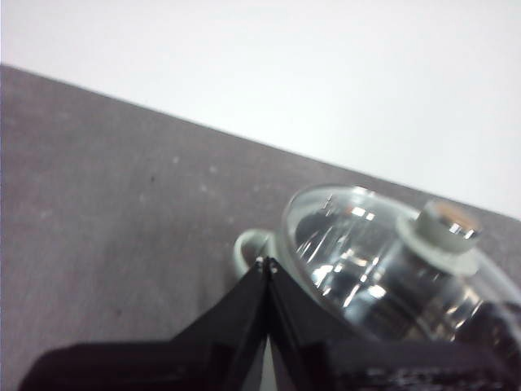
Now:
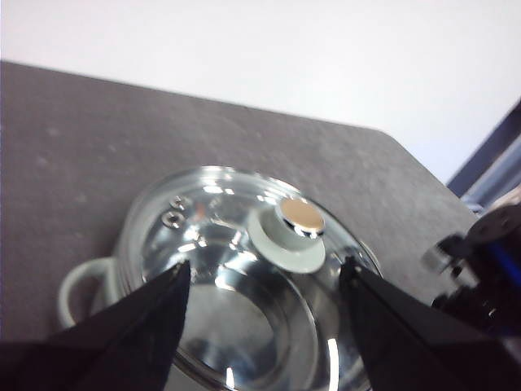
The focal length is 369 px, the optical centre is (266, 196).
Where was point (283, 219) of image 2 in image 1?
[437, 219]
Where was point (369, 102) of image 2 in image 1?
[504, 184]
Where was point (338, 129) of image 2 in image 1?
[467, 209]
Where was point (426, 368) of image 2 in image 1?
on the gripper
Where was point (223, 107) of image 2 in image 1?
[349, 173]
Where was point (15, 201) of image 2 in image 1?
[182, 211]
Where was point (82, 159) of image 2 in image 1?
[233, 192]
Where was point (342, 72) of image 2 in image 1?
[473, 150]
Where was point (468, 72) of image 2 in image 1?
out of view
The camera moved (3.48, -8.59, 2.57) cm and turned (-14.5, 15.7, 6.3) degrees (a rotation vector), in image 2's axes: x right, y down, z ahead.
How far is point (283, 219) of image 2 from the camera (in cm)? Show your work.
Match in image 1: (437, 219)
Lens distortion: small
Corrected for the turn = (437, 219) rotated by (14.5, -15.7, -6.3) degrees = (324, 114)
Parallax in y = 114 - 219 = -105 px
Pixels from centre = 114 - 196 = -82 px
Depth = (focal length · move down - pixels from centre · move ahead) / parallax = (369 · (-8.59) - (-82) · 2.57) / (-105) = (-3169.71 - (-210.74)) / (-105) = -2958.97 / (-105) = 28.2 cm
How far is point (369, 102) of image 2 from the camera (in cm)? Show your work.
Match in image 1: (504, 184)
Lens distortion: small
Corrected for the turn = (504, 184) rotated by (14.5, -15.7, -6.3) degrees = (379, 76)
Parallax in y = 76 - 102 = -26 px
Pixels from centre = 76 - 196 = -120 px
Depth = (focal length · move down - pixels from centre · move ahead) / parallax = (369 · (-8.59) - (-120) · 2.57) / (-26) = (-3169.71 - (-308.4)) / (-26) = -2861.31 / (-26) = 110.1 cm
